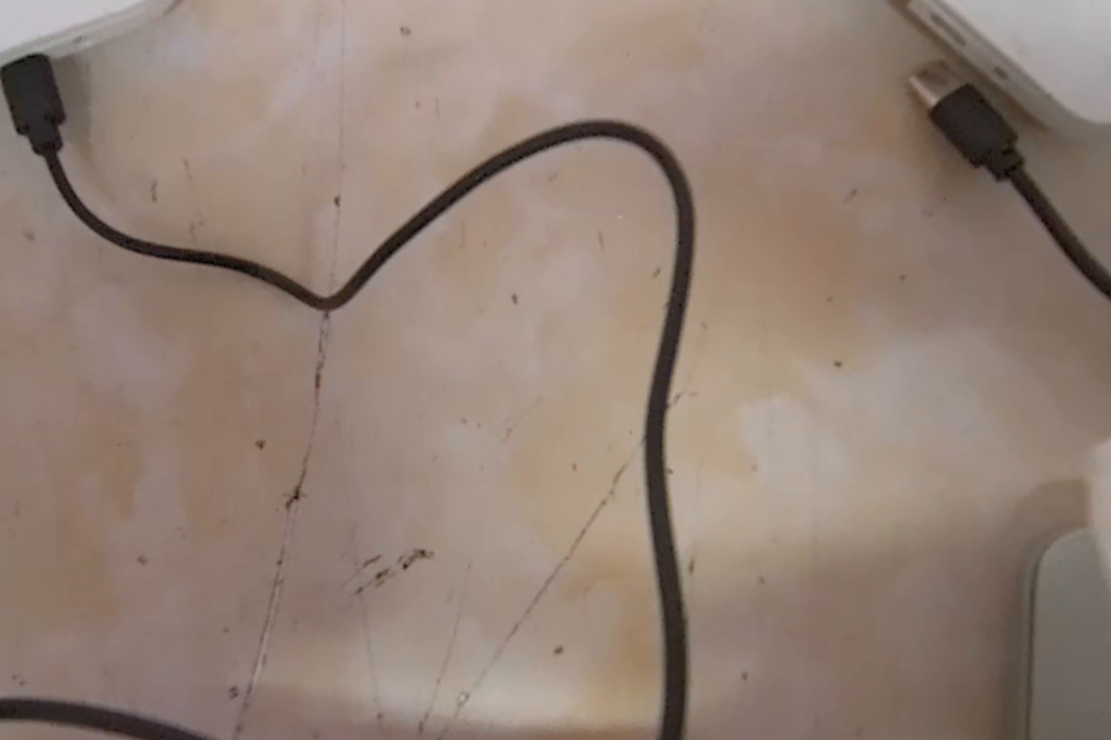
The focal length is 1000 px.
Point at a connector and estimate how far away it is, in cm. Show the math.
Pixel: (957, 107)
Edge pixels: (924, 69), (1014, 172)
Size in pixels = √((1014 - 924)² + (172 - 69)²) = 137 px
Physical size ≈ 2.5 cm
Depth = focal length · physical size / size in pixels = 1000 · 2.5 / 137 = 18.2 cm
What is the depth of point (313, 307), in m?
0.190
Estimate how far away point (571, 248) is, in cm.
19.1
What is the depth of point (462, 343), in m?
0.190
